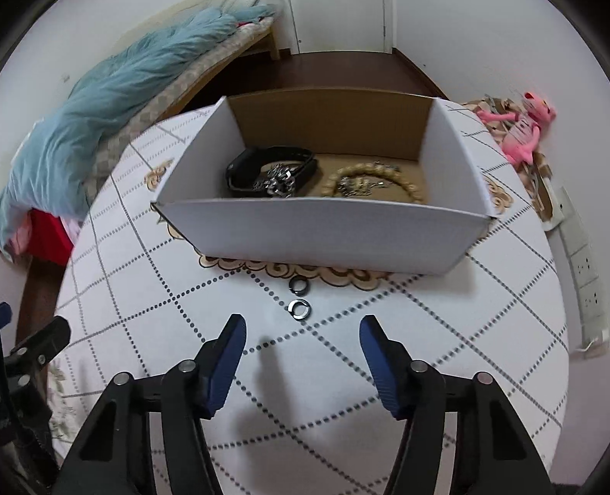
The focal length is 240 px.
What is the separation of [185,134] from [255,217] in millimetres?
269

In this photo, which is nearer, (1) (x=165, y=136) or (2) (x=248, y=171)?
(2) (x=248, y=171)

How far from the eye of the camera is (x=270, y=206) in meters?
0.104

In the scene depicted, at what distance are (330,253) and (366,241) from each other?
25 mm

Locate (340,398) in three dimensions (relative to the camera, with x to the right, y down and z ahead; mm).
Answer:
(21, 88, 118)

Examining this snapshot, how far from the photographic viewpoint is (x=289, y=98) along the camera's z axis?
0.542 ft

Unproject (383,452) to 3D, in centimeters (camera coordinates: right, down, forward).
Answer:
(4.8, 12.1, 9.6)

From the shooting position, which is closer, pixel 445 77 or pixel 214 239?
pixel 214 239

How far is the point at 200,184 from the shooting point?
0.509 ft

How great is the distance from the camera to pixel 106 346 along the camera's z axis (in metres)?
0.145

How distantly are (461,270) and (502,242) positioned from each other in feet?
0.188

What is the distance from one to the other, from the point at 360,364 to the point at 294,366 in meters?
0.040

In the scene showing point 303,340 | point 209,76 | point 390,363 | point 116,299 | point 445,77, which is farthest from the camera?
point 445,77

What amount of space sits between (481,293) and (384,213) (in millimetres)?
110

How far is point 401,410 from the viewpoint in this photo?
58 millimetres

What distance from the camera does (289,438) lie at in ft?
0.353

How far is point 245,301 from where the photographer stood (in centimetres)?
15.4

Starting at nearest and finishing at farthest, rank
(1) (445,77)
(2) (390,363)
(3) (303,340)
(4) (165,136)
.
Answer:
(2) (390,363) < (3) (303,340) < (4) (165,136) < (1) (445,77)

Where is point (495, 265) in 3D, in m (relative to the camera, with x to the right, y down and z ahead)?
(0.150, 0.012, 0.142)

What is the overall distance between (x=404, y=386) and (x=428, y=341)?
7.7 centimetres

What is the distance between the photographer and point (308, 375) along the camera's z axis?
0.127 meters

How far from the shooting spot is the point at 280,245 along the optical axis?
0.451 feet

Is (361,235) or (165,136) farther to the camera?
(165,136)
